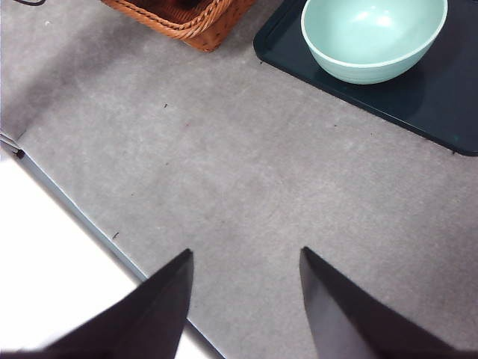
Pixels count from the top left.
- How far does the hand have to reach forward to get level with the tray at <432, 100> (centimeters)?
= 20.8
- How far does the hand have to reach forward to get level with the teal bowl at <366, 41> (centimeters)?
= 27.1
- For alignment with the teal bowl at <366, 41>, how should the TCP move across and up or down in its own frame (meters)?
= 0.125 right; 0.077 up
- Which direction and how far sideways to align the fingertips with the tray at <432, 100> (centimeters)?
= 16.9 right
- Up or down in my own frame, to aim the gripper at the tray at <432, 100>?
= up
